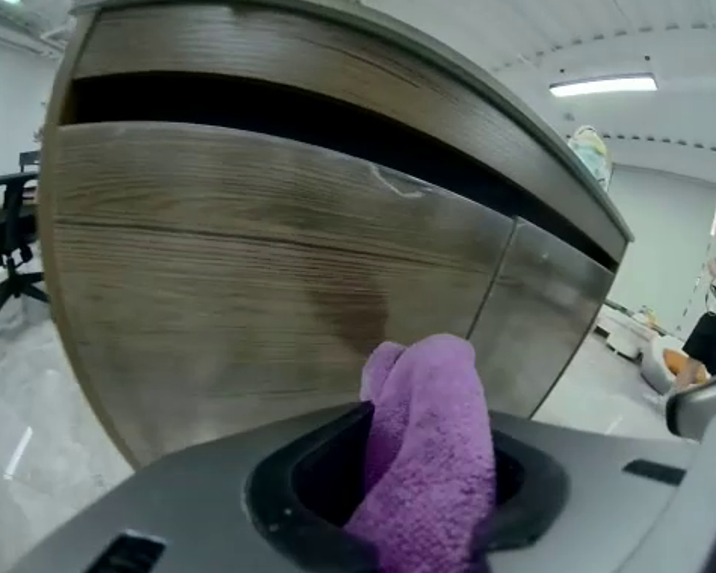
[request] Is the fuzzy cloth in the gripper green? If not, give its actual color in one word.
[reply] Purple
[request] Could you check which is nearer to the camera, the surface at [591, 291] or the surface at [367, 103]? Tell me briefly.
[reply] Looks like the surface at [367, 103].
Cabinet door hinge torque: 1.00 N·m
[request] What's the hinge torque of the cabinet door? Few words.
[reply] 1.00 N·m
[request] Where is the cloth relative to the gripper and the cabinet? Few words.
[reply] in the gripper, in front of the cabinet
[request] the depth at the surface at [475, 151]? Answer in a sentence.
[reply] I'd say 143 mm.
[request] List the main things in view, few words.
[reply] cabinet, cloth, gripper, office chair, ceiling light, person
